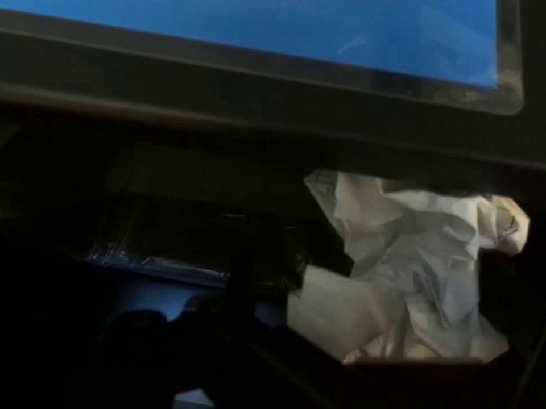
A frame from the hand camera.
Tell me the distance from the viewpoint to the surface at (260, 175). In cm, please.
52 cm

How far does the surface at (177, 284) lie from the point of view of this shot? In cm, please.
52 cm

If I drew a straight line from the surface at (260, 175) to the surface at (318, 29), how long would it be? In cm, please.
40 cm

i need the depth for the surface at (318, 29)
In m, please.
0.12 m

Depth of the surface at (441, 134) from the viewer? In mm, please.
105 mm

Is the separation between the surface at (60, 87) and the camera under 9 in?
yes

